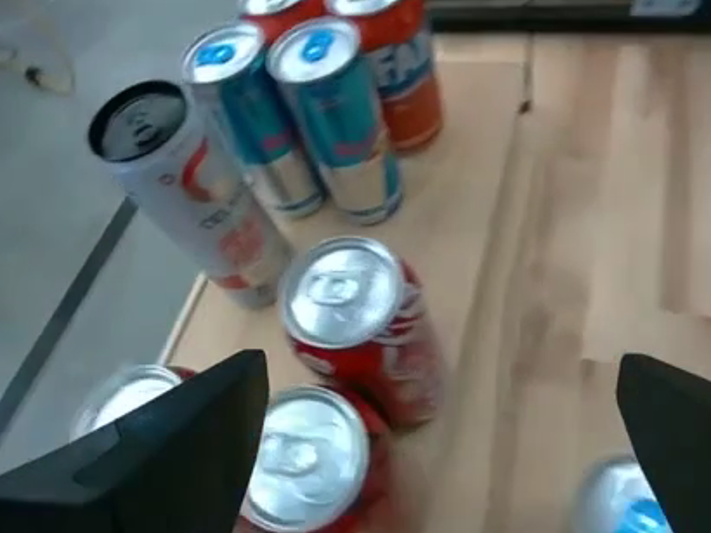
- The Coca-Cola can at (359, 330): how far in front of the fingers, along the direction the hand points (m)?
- About 0.111 meters along the axis.
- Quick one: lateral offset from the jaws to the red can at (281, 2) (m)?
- I'd say 0.083 meters left.
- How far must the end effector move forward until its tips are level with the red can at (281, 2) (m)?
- Around 0.302 meters forward.
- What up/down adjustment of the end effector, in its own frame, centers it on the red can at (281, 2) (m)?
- Just 0.099 meters up.
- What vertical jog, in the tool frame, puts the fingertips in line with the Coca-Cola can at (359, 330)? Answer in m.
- Shift 0.043 meters down.
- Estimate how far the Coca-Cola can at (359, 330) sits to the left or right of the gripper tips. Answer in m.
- 0.024 meters left, more or less.
